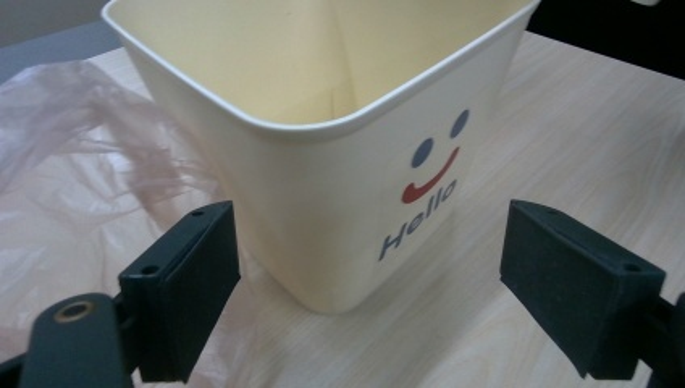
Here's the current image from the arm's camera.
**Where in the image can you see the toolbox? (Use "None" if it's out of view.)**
None

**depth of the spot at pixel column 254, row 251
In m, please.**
0.219 m

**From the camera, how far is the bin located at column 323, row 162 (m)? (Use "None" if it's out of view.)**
0.108 m

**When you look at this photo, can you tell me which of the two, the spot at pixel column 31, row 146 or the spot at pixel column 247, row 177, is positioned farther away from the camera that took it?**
The spot at pixel column 247, row 177

